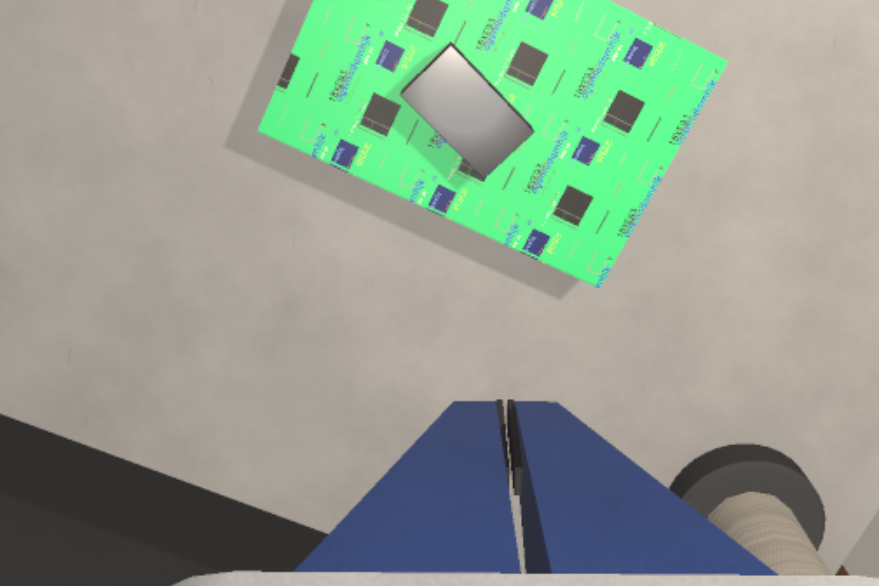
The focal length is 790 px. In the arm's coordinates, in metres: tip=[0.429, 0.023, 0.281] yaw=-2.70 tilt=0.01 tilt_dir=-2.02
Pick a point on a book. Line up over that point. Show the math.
Book: at (527, 46)
Spot straight below the gripper: (473, 156)
Error right in the image ≈ 0.025 m
Error up in the image ≈ 0.051 m
Image right, in the arm's axes = (cos(yaw), sin(yaw)) = (cos(-2.70), sin(-2.70)) = (-0.904, -0.427)
Image up, in the arm's axes = (-sin(yaw), cos(yaw)) = (0.427, -0.904)
Move = error right * image right + error up * image up = 0.025 * (-0.904, -0.427) + 0.051 * (0.427, -0.904) = (-0.001, -0.057) m
New position = tip + move = (0.429, 0.023) + (-0.001, -0.057) = (0.428, -0.034) m
Distance to move = sqrt((-0.001)^2 + (-0.057)^2) = 0.057 m
Lined up before moving (within 0.02 m)? 0.057 >= 0.02, so no
